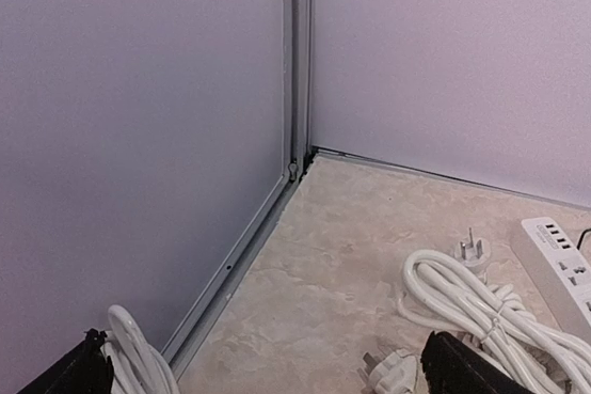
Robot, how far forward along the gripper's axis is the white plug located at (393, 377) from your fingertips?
2.4 inches.
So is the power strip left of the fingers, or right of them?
Right.
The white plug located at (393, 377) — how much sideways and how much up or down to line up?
Right 3.2 inches; down 4.4 inches.
